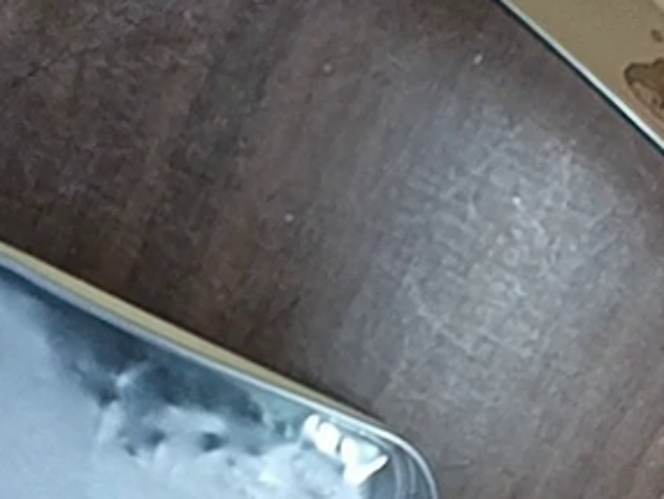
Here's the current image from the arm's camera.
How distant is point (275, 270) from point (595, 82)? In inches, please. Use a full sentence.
Going straight from point (595, 82) to point (275, 270) covers 3.3 inches.
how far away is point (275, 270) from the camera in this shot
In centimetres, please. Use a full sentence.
The distance between the lens and point (275, 270) is 16.5 centimetres.
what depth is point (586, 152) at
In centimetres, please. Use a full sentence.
The distance from the camera to point (586, 152) is 17.4 centimetres.
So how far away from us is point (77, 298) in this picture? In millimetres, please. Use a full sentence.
Seen from the camera, point (77, 298) lies at a depth of 153 millimetres.
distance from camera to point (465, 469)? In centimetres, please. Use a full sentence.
The distance from the camera to point (465, 469) is 18.0 centimetres.
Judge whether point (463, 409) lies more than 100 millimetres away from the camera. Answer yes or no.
yes
